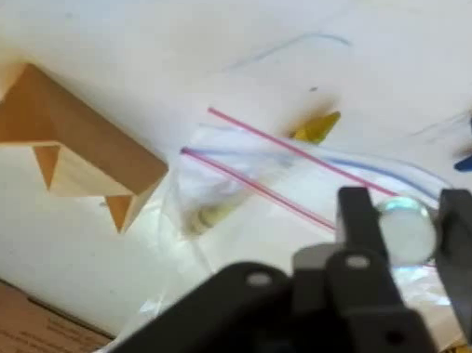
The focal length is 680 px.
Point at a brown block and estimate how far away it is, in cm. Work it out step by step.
Position in the image: (93, 163)
Edges: (47, 187), (99, 114)
Span in the image = √((99 − 47)² + (187 − 114)²) = 90 px
Physical span ≈ 2.7 cm
Distance = focal length × physical span ÷ span in the image = 680 × 2.7 ÷ 90 = 20.4 cm
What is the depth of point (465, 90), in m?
0.224
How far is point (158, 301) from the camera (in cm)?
31.6
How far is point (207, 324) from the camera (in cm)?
10.6
